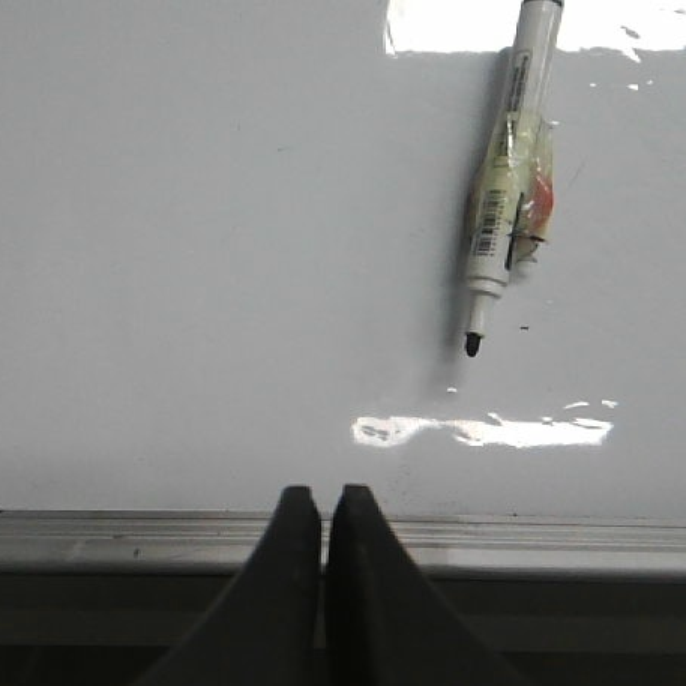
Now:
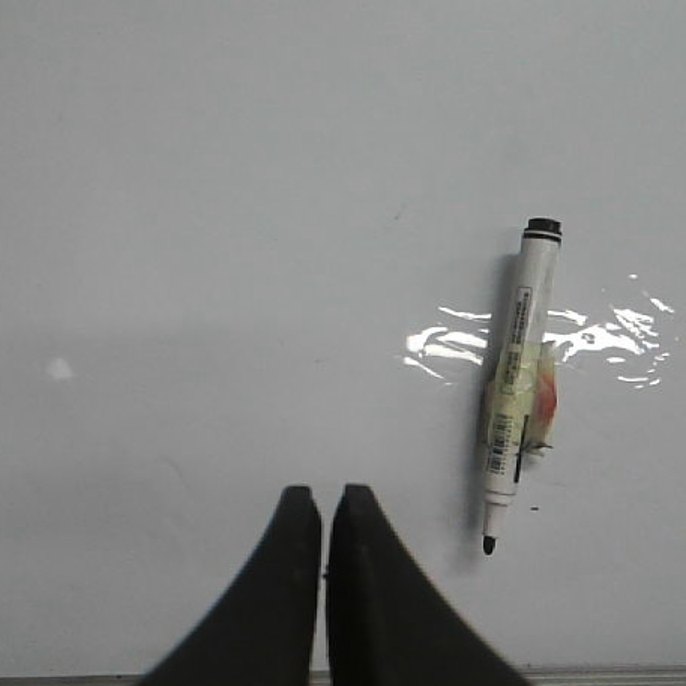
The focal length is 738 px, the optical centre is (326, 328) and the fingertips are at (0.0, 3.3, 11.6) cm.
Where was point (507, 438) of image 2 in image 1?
[498, 215]
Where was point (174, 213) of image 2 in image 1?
out of view
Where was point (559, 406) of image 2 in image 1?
[555, 208]
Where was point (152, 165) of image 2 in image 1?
out of view
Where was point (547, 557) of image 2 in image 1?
[538, 384]
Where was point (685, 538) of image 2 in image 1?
out of view
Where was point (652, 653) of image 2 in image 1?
[661, 505]
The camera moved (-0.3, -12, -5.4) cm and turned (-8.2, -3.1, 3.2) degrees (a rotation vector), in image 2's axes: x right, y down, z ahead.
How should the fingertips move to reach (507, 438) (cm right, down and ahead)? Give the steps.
Match in image 1: (498, 215)
Lens distortion: small
Without the rotation = (498, 215) rotated by (8.2, 3.1, -3.2) degrees = (537, 90)
Disparity in y = 90 - 438 = -348 px
Pixels from centre = 90 - 328 = -238 px
Depth = (focal length * move down - pixels from centre * move ahead) / disparity = (738 * (-12) - (-238) * (-5.4)) / (-348) = (-8856 - 1285.2) / (-348) = -10141.2 / (-348) = 29.1 cm
Right of the camera = (x - centre x) * depth / focal length = (507 - 326) * 29.1 / 738 = 7.1 cm
Down from the camera = (y - centre y) * depth / focal length = (438 - 328) * 29.1 / 738 = 4.3 cm
From the fingertips = (right, down, depth) - fingertips = (7.1, 4.3, 29.1) - (0.0, 3.3, 11.6) = (7.1, 1.0, 17.5) cm
Is that point where the fingertips would close? no
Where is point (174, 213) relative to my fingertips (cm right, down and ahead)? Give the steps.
Match in image 1: out of view, so can't triangulate
Estimated depth: about 32.4 cm
Right of the camera = (x - centre x) * depth / focal length = (174 - 326) * 32.4 / 738 = -6.7 cm
Down from the camera = (y - centre y) * depth / focal length = (213 - 328) * 32.4 / 738 = -5.0 cm
From the fingertips = (right, down, depth) - fingertips = (-6.7, -5.0, 32.4) - (0.0, 3.3, 11.6) = (-6.7, -8.3, 20.8) cm
Is that point where the fingertips would close? no
